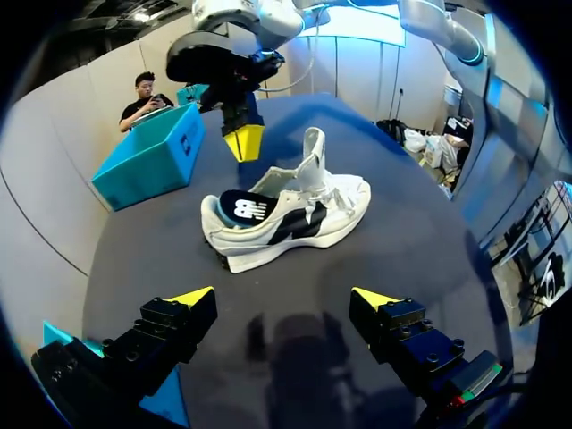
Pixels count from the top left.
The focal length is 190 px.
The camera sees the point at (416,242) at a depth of 288mm.
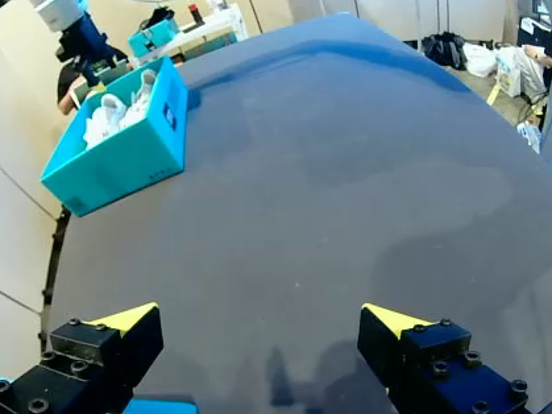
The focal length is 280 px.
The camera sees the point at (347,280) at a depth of 320mm.
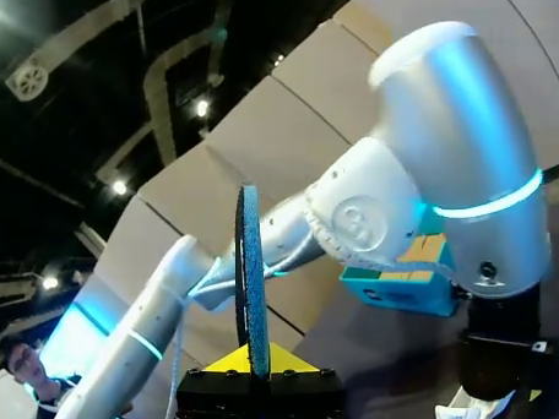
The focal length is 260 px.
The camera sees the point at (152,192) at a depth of 1587mm.
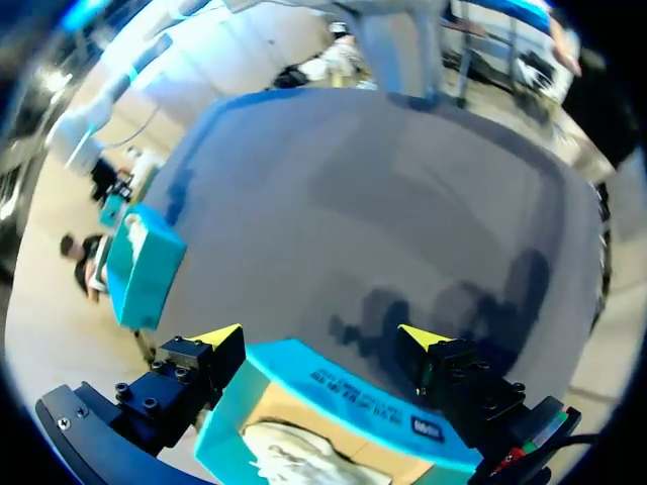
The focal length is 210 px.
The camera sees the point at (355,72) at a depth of 1733mm.
